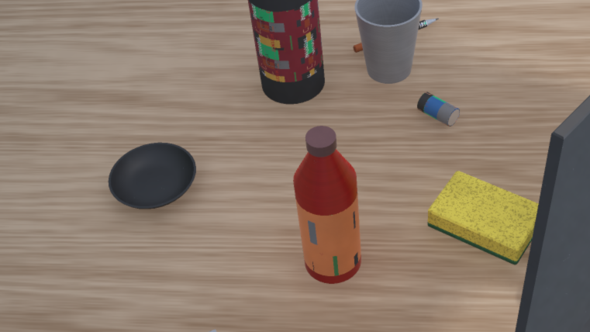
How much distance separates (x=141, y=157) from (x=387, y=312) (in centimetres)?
38.5

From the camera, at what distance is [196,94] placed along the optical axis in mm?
1197

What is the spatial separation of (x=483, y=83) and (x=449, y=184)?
0.708ft

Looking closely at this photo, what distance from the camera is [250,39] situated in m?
1.27

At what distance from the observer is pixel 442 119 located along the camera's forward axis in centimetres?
110.0

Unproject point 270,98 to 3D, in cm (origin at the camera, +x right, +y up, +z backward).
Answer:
(-3.3, 9.2, -117.3)

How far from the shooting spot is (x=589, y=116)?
0.49 m

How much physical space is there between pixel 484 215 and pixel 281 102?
0.34 meters

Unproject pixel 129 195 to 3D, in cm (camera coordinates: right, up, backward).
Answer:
(-20.6, -3.7, -107.1)

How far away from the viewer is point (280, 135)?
112.7 cm

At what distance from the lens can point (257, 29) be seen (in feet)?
3.59

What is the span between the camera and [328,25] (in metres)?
1.27

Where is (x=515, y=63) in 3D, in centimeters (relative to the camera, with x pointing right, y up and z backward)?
(30.3, 14.1, -118.0)

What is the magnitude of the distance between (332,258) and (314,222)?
2.45 inches

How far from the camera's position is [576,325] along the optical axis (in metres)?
0.76

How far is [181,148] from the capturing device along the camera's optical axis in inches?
43.15
